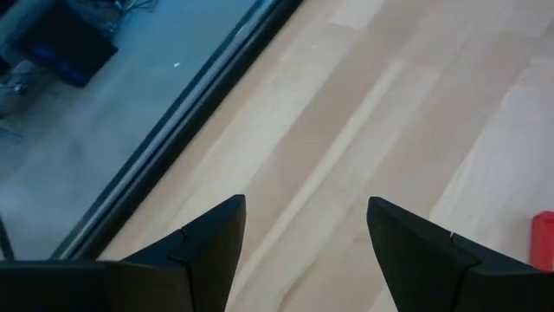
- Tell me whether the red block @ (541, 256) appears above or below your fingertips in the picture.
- below
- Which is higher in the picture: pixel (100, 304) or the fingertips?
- the fingertips
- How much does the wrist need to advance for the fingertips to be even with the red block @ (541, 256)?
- 0.033 meters
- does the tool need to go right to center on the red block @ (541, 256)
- yes
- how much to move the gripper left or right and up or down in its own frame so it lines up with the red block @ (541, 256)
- right by 0.138 meters, then down by 0.050 meters
